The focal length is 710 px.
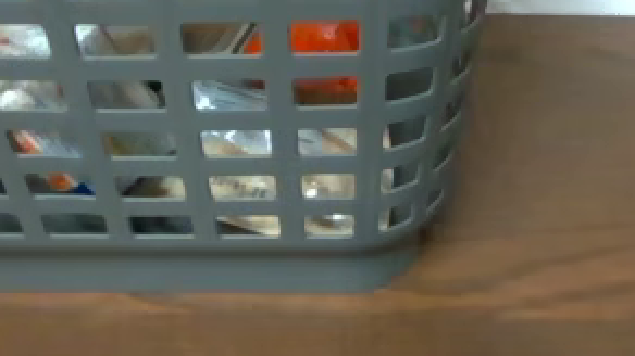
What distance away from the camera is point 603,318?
0.32m

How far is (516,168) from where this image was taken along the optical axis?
0.41 m

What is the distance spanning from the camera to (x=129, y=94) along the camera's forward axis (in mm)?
271

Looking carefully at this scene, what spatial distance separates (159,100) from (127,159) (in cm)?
2.7

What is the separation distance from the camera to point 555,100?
0.47 m

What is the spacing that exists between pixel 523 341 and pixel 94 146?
196 millimetres

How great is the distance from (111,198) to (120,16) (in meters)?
0.09

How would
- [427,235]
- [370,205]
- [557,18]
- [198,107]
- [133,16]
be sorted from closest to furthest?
[133,16], [198,107], [370,205], [427,235], [557,18]

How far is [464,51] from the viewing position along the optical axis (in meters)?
0.27

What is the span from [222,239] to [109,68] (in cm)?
9.9

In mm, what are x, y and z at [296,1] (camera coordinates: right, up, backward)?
(-6, 59, -231)

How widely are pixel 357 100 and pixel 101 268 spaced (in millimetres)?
151

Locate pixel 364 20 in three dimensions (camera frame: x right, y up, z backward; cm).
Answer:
(1.6, 5.3, -23.4)

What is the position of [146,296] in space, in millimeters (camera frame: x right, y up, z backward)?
(-78, -54, -343)

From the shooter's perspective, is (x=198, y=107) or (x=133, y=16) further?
(x=198, y=107)

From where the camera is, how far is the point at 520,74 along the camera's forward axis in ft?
1.66

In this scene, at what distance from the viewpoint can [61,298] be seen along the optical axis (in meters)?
0.34

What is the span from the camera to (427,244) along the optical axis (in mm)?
363

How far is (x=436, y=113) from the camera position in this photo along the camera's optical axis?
0.904 ft

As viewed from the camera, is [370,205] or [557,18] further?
[557,18]

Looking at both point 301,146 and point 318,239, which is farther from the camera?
point 318,239

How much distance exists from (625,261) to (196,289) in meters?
0.21

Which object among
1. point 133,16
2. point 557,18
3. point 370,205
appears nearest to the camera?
point 133,16
